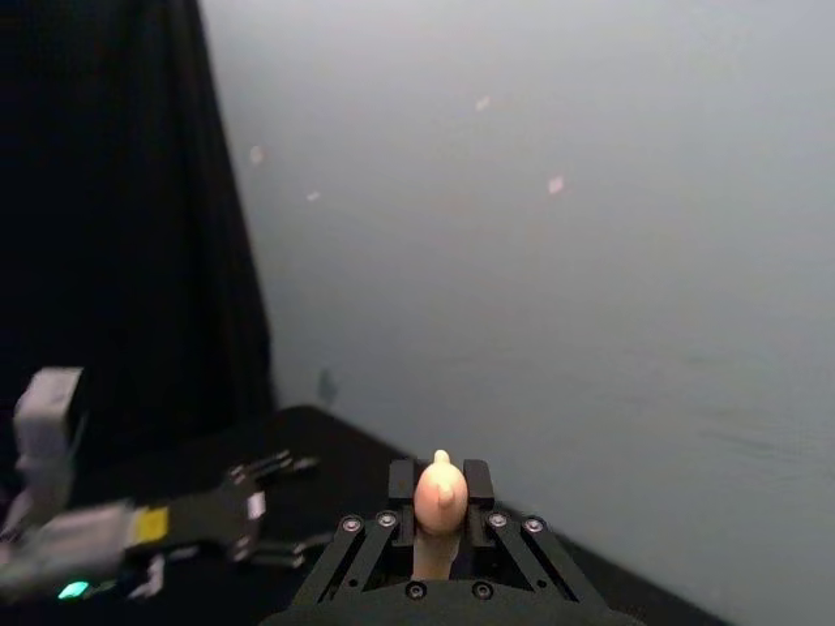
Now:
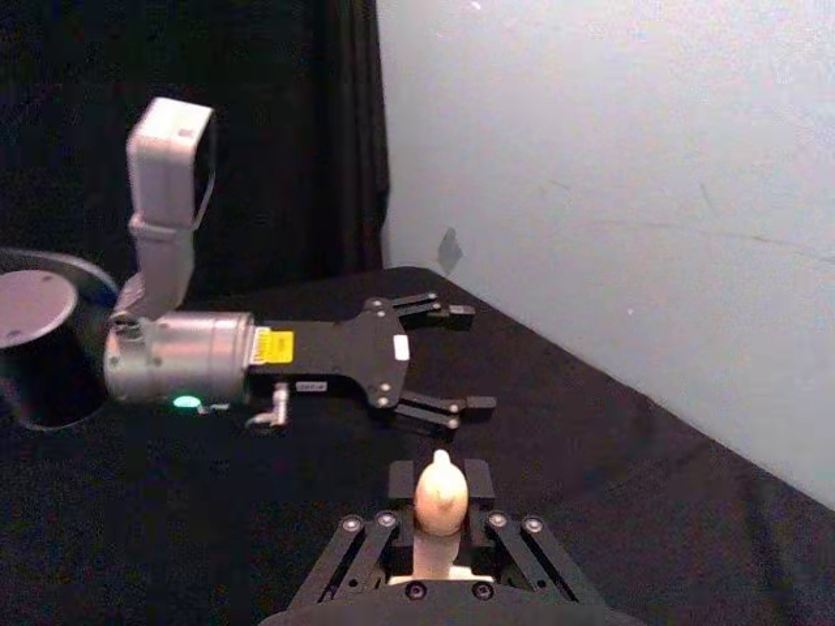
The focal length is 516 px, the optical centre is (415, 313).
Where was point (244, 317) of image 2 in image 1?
[123, 504]
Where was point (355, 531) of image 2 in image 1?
on the gripper
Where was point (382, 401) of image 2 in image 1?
[240, 555]
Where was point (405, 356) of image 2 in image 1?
[259, 512]
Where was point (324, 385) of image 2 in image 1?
[195, 549]
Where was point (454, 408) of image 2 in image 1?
[297, 550]
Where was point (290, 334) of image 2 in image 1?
[163, 512]
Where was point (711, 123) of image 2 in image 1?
[480, 287]
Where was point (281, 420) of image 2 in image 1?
[154, 591]
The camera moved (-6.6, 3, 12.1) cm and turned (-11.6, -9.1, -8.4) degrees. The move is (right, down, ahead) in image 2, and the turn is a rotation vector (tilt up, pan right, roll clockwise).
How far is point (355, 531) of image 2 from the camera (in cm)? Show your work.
Match in image 1: it moves with the camera, so can't triangulate
Depth ≈ 12.8 cm
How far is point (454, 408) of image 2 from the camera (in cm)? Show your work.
Match in image 1: (297, 550)
Lens distortion: small
With the camera's turn undone = (297, 550) rotated by (11.6, 9.1, 8.4) degrees = (363, 417)
Disparity in x = 363 - 454 = -91 px
Pixels from centre = 363 - 415 = -52 px
Depth = (focal length * move right - pixels from centre * move ahead) / disparity = (516 * (-6.6) - (-52) * 12.1) / (-91) = (-3405.6 - (-629.2)) / (-91) = -2776.4 / (-91) = 30.5 cm
